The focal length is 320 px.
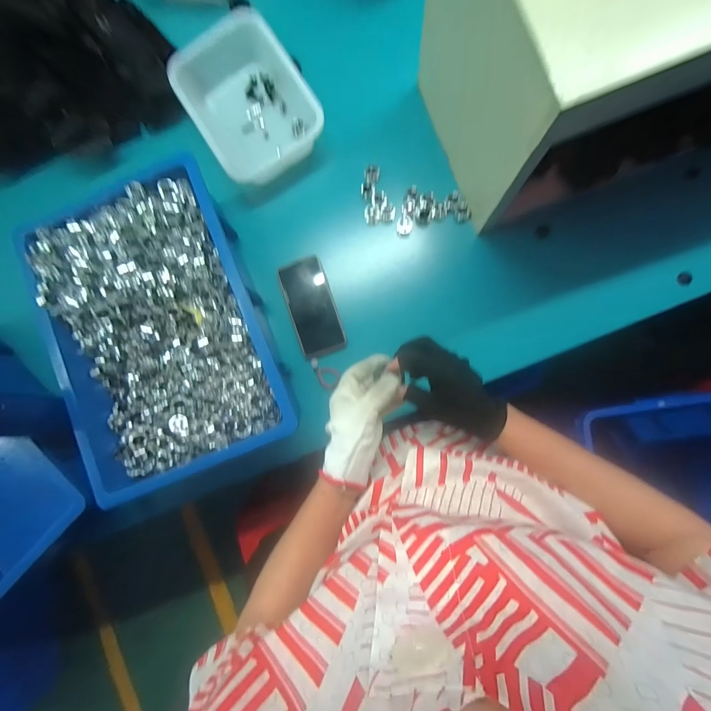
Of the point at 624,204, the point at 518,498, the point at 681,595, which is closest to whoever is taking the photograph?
the point at 681,595

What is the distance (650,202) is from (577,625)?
656 millimetres

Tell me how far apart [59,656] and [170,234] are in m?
2.102

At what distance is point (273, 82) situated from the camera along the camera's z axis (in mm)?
623

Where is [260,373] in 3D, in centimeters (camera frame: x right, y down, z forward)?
(-14.4, 2.7, 48.7)

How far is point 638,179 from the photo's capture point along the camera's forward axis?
0.531 metres

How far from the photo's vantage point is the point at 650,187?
0.535 m

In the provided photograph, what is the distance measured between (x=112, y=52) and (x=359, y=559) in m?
0.852

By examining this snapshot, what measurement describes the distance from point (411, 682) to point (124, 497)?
487mm

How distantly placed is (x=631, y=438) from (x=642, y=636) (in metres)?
0.940

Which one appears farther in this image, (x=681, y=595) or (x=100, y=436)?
(x=100, y=436)

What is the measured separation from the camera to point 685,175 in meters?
0.543

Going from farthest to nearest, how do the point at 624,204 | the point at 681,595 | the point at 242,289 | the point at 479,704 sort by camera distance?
the point at 624,204 → the point at 242,289 → the point at 681,595 → the point at 479,704

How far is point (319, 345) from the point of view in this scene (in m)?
0.561

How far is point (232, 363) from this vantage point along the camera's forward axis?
1.617 feet

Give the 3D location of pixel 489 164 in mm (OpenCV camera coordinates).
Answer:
(220, -314, 530)

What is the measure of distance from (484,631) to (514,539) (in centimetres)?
6.2

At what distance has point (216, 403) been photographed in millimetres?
488

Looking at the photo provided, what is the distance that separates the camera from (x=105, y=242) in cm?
51.1

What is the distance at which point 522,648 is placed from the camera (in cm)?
17.3

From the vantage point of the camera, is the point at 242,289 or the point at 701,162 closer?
the point at 242,289

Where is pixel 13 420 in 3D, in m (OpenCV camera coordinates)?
(-0.471, 0.090, 0.444)

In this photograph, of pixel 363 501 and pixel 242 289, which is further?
pixel 242 289
